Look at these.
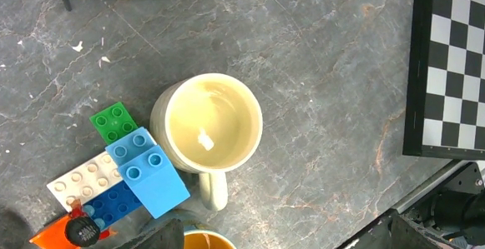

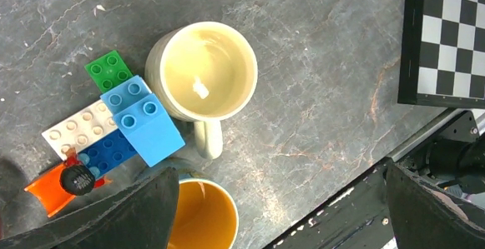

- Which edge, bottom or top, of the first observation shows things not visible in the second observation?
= top
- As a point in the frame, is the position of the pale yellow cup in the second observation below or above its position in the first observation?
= above
